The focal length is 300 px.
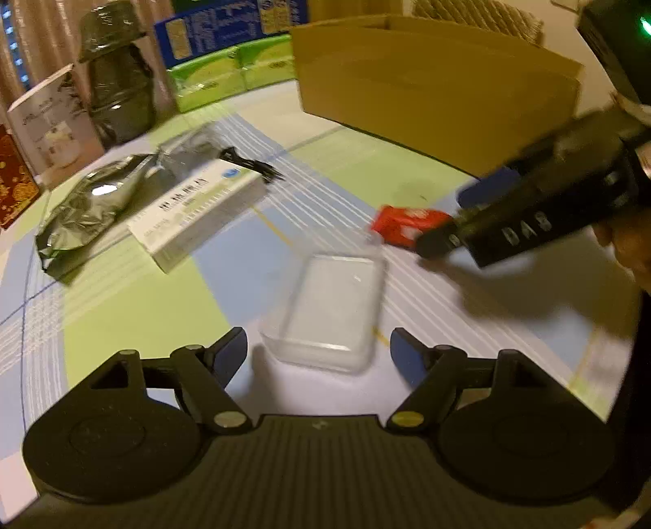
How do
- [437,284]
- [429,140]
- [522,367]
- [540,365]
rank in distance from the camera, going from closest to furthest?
[522,367] → [540,365] → [437,284] → [429,140]

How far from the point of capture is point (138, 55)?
363 mm

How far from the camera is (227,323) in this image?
7.48 inches

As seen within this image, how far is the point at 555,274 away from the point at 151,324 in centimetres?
30.5

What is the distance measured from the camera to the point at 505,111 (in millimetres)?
195

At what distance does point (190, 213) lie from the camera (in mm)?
237

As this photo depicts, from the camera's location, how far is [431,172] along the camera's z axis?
27.6 cm

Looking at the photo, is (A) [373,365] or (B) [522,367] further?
(A) [373,365]

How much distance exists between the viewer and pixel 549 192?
0.310 feet

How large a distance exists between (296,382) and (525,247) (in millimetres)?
138

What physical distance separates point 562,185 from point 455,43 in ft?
0.580

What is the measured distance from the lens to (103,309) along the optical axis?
0.677ft

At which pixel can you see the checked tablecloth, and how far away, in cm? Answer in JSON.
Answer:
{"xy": [134, 301], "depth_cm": 20.9}

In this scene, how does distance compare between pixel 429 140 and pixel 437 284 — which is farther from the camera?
pixel 429 140

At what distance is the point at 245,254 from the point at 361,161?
156 millimetres

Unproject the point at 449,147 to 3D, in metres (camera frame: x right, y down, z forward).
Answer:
(0.129, -0.109, 0.266)

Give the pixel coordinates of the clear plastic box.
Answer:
[330, 309]

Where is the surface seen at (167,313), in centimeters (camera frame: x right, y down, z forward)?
(-11.1, 4.0, 20.0)

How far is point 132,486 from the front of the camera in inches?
1.36
